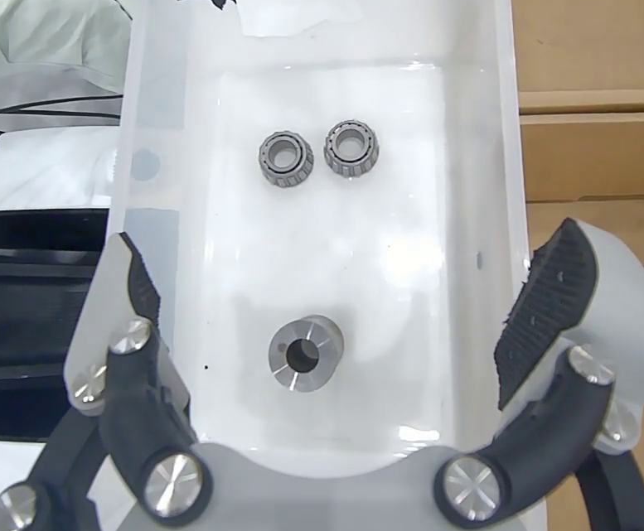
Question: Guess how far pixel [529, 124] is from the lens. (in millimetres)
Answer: 193 mm.

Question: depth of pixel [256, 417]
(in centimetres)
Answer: 27.7 cm.

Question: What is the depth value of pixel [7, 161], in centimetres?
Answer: 58.0 cm.

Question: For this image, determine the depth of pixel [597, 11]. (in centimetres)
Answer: 25.3 cm.

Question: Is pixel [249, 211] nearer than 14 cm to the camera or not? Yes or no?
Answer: No.

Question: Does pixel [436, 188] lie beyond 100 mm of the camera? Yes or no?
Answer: Yes.

